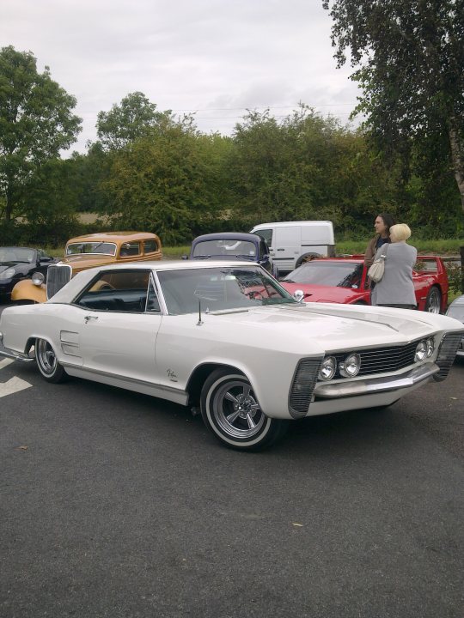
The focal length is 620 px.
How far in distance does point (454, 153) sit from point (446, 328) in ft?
26.3

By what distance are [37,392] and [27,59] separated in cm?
3934

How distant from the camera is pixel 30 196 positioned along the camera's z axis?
135 ft

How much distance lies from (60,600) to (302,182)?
38.2 m

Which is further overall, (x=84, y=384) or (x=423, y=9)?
(x=423, y=9)

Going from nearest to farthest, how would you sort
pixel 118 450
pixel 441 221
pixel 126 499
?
pixel 126 499 → pixel 118 450 → pixel 441 221

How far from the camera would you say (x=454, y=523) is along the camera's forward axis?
3225 mm

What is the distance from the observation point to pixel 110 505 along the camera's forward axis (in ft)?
11.4

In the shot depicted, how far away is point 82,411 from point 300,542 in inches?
116

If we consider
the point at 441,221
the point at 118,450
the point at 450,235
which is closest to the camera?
the point at 118,450

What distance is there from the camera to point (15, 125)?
39719mm

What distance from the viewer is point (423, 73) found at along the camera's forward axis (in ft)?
36.7

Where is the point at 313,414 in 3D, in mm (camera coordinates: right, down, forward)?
(535, 694, 4074)

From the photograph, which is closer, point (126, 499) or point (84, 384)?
point (126, 499)

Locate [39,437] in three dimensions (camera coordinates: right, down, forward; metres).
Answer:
(-1.47, 0.98, 4.72)

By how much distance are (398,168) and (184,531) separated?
13.5m

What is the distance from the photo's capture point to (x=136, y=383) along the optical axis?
5.14 m

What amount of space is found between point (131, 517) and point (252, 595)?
0.98 m

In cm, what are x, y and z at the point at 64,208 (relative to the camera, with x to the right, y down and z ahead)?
(-1178, -712, 4359)

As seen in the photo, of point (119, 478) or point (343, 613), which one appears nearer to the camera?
point (343, 613)

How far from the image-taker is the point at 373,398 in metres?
4.25

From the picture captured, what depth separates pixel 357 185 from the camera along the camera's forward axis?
135ft

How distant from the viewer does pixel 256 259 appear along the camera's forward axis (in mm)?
13234
